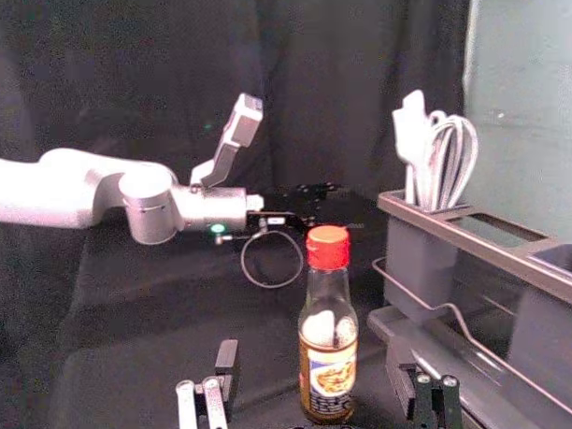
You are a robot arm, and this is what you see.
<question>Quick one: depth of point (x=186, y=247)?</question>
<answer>63.4cm.</answer>
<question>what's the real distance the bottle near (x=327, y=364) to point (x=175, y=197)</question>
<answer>27.1cm.</answer>
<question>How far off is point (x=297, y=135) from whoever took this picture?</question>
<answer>91.7cm.</answer>
